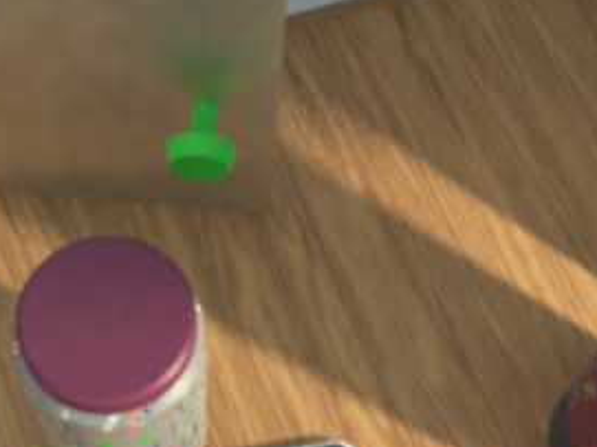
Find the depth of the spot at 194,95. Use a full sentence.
From where the picture was taken, the spot at 194,95 is about 56.6 cm away.
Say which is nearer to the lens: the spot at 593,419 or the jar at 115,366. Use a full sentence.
The nearer to the camera, of the spot at 593,419 and the jar at 115,366, is the jar at 115,366.
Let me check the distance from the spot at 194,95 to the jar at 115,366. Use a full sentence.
The vector from the spot at 194,95 to the jar at 115,366 has a length of 13.3 cm.
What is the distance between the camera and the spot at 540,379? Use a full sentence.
The distance from the camera to the spot at 540,379 is 64.3 cm.
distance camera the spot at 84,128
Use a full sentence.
The spot at 84,128 is at a depth of 59.9 cm.
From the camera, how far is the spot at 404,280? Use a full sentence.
The z-distance from the camera to the spot at 404,280 is 65.9 cm.
